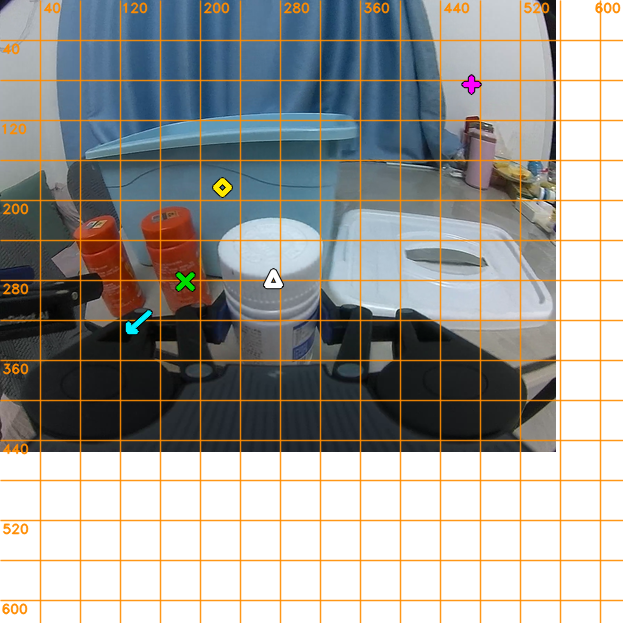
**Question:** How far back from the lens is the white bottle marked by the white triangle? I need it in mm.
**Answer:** About 89 millimetres.

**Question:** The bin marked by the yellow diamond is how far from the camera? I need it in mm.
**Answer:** Around 231 millimetres.

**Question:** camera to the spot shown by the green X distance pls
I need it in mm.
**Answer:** It's 233 millimetres away.

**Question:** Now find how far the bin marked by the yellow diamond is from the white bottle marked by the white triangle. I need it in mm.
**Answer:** They're about 160 millimetres apart.

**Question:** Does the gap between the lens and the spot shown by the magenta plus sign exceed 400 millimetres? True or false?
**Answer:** True.

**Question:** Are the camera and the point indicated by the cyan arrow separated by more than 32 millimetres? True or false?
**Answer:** True.

